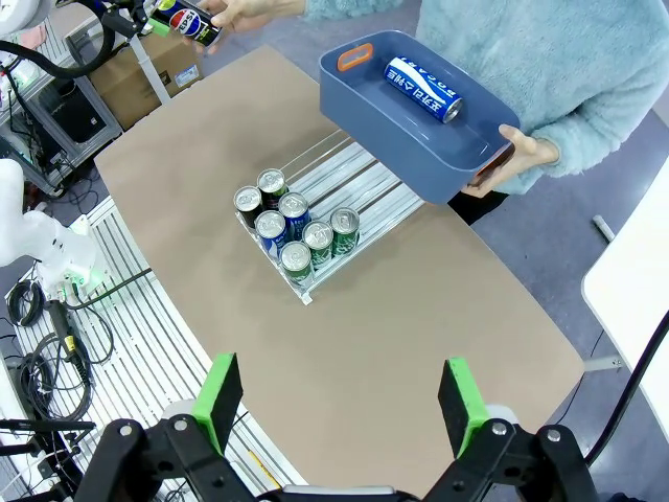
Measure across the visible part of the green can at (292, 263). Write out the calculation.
Physical span ~ 4.8 cm
Endpoints: (281, 263), (310, 263)
Apparent span = 310 - 281 = 29 px
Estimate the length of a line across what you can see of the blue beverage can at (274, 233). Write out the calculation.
Physical span ~ 4.5 cm
Endpoints: (261, 239), (285, 229)
Apparent span = sqrt((285 - 261)**2 + (239 - 229)**2) = 26 px
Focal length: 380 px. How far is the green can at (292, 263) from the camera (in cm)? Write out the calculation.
Depth = focal length * physical span / apparent span = 380 * 4.8 / 29 = 62.9 cm
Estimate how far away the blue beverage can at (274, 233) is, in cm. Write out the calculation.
Depth = focal length * physical span / apparent span = 380 * 4.5 / 26 = 65.8 cm
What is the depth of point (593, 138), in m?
0.524
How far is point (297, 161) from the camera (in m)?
0.834
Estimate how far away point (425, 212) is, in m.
0.791
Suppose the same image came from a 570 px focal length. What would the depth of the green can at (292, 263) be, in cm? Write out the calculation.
Depth = focal length * physical span / apparent span = 570 * 4.8 / 29 = 94.3 cm
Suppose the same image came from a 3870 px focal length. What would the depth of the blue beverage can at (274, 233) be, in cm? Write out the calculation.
Depth = focal length * physical span / apparent span = 3870 * 4.5 / 26 = 669.8 cm
